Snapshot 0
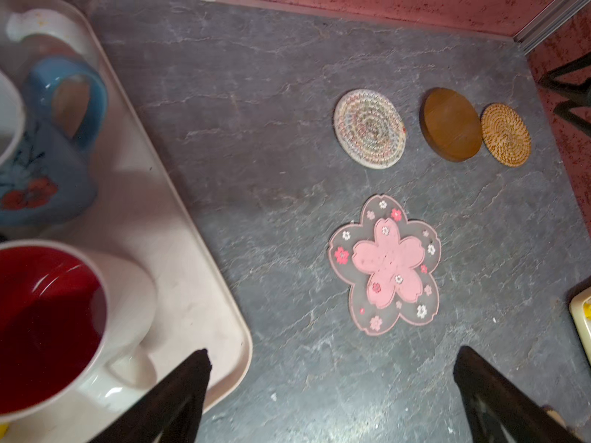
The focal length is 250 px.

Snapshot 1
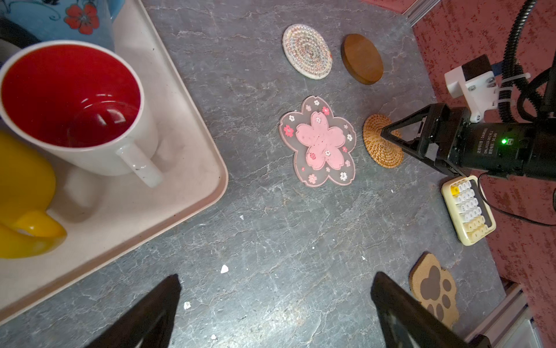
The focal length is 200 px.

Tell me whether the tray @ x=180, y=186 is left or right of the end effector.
left

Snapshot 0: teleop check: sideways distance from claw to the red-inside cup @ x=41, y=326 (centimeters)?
21.8 centimeters left

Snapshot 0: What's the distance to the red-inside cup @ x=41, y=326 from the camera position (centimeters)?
about 18.8 centimeters

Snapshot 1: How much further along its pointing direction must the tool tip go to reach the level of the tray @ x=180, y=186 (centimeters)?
about 14.0 centimeters

